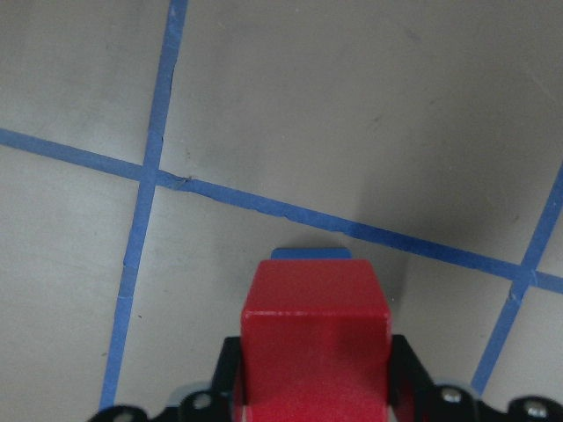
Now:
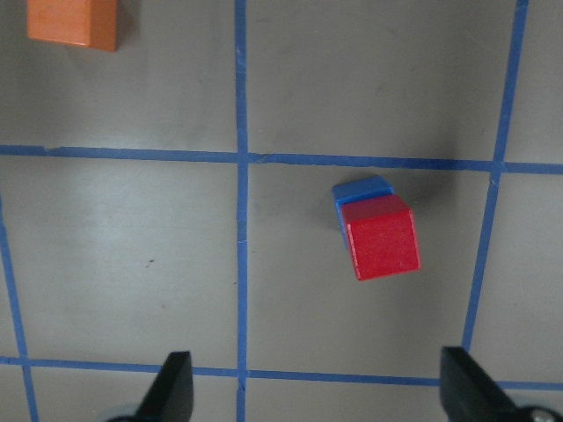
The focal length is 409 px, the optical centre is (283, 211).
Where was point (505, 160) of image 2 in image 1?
[539, 268]
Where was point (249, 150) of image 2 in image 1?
[160, 167]
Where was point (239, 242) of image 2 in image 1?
[122, 297]
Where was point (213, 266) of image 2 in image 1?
[77, 324]
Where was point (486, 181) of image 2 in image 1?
[503, 293]
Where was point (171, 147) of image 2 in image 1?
[46, 135]
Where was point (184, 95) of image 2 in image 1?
[78, 61]
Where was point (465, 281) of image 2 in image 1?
out of view
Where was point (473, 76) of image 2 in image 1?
[520, 133]
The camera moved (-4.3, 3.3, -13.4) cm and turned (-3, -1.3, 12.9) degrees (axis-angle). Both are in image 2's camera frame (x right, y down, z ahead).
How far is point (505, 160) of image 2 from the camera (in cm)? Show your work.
In image 1: (539, 268)
Lens distortion: small
With the camera's turn undone = (539, 268) rotated by (3, 1.3, -12.9) degrees = (555, 187)
Disparity in x = 555 - 505 = 50 px
Pixels from centre = 555 - 283 = 272 px
Depth = (focal length × move right - pixels from centre × move ahead) / disparity = (409 × (-4.3) - 272 × (-13.4)) / 50 = (-1758.7 - (-3644.8)) / 50 = 1886.1 / 50 = 37.7 cm
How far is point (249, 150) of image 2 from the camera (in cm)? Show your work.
In image 1: (160, 167)
Lens distortion: small
With the camera's turn undone = (160, 167) rotated by (3, 1.3, -12.9) degrees = (160, 173)
Disparity in x = 160 - 249 = -89 px
Pixels from centre = 160 - 283 = -123 px
Depth = (focal length × move right - pixels from centre × move ahead) / disparity = (409 × (-4.3) - (-123) × (-13.4)) / (-89) = (-1758.7 - 1648.2) / (-89) = -3406.9 / (-89) = 38.3 cm
